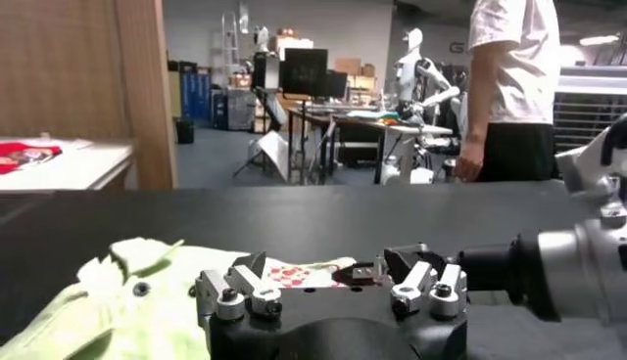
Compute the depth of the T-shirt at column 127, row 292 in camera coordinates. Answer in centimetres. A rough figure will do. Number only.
31
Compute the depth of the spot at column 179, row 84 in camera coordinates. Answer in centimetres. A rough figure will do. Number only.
729
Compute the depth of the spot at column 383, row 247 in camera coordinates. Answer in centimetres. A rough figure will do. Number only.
47
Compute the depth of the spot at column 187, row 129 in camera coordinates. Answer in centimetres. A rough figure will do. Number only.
508
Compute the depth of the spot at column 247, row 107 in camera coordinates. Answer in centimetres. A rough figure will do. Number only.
620
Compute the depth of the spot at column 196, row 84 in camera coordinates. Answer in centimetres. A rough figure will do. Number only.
729
